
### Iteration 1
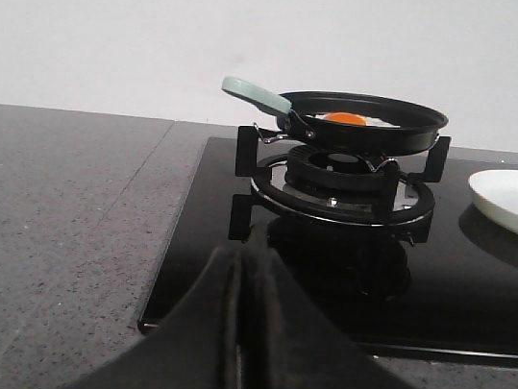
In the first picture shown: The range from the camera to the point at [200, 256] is 13 inches.
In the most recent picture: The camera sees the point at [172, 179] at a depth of 19 inches.

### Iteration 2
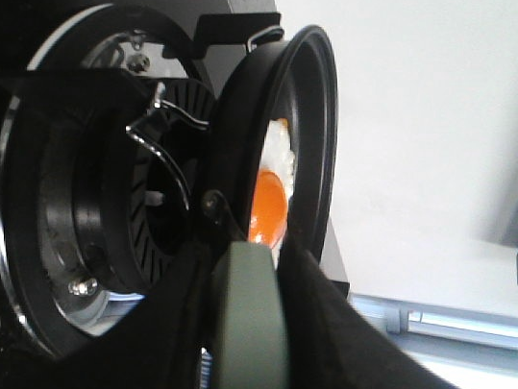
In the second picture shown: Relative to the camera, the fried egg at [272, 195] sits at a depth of 9 inches.
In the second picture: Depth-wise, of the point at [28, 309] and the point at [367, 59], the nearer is the point at [28, 309].
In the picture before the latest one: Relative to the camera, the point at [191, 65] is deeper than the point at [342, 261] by 14 inches.
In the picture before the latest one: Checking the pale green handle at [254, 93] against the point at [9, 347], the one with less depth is the point at [9, 347].
